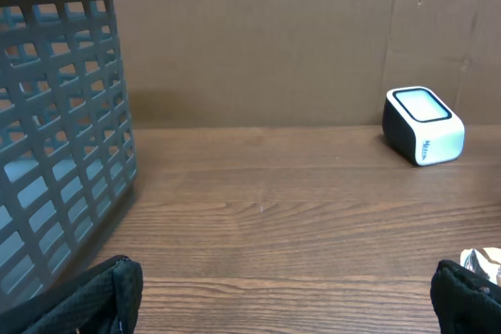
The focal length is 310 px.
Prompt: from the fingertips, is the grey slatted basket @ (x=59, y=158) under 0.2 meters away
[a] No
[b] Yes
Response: [a] No

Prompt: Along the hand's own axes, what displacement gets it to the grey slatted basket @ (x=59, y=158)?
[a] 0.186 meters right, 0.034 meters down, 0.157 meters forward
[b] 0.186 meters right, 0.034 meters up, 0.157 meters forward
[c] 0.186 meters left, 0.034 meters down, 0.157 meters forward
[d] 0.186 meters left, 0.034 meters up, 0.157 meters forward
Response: [c] 0.186 meters left, 0.034 meters down, 0.157 meters forward

